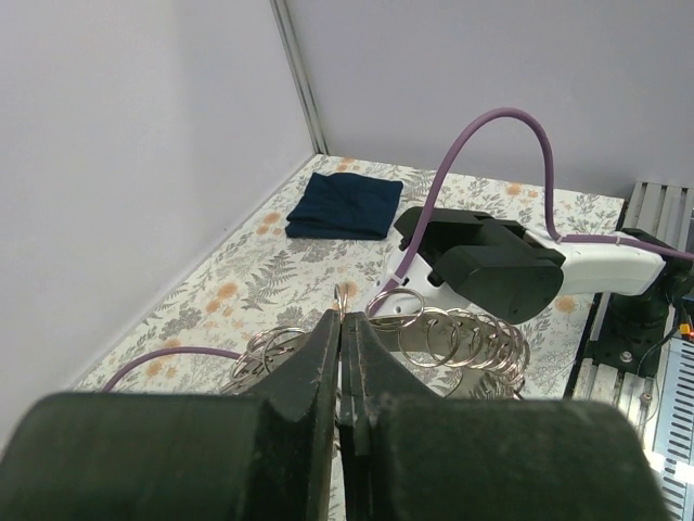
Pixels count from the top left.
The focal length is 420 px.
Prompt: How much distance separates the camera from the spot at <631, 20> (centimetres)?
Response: It's about 62.5 centimetres away.

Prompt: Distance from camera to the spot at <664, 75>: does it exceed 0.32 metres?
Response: yes

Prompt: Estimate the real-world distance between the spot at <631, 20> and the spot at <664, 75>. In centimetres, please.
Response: It comes to 10.2 centimetres.

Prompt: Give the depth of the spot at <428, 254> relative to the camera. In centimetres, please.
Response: About 35.0 centimetres.

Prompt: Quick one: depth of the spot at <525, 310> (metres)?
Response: 0.355 metres.

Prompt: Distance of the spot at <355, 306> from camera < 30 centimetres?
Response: no

